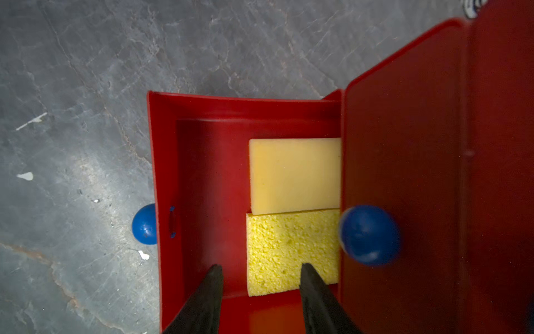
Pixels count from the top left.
**Question:** Is the pointing axis of your fingers within 4 cm of the sponge at (288, 248)?
**Answer:** no

**Question:** Is the pointing axis of your fingers within 3 cm of the open drawer at (202, 173)?
**Answer:** no

**Question:** After going 6 cm forward, am I still short of the open drawer at (202, 173)?
**Answer:** yes

**Question:** How far does the TCP still need to travel forward to reach the level of the sponge at (288, 248), in cm? Digits only.
**Answer:** 7.7

